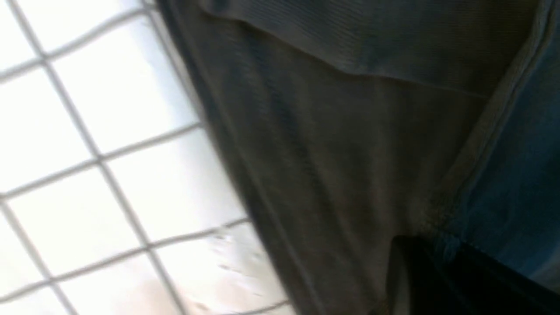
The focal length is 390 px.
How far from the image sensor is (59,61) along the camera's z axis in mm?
137

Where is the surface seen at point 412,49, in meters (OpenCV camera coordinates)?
(0.042, -0.036, 0.127)

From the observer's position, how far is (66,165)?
0.487 ft

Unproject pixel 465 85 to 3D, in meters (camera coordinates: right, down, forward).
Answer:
(0.060, -0.025, 0.129)

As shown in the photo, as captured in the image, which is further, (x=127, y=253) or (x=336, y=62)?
(x=127, y=253)

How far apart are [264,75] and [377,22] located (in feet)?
0.13

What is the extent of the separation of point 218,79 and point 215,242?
0.209 feet

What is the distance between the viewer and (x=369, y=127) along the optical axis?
0.14 meters

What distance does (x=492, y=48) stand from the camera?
4.93 inches

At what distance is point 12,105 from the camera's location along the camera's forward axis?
142 mm

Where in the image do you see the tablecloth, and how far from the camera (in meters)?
[110,174], 0.149 meters

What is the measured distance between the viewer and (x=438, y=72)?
129 millimetres

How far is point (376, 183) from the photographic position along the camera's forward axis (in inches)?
5.56

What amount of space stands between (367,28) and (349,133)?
3.5cm

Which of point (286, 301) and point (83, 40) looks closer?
point (83, 40)

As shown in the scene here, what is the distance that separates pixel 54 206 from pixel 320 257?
0.10 meters

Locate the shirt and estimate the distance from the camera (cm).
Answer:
[349, 153], 13.9 cm

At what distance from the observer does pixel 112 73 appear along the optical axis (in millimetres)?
137
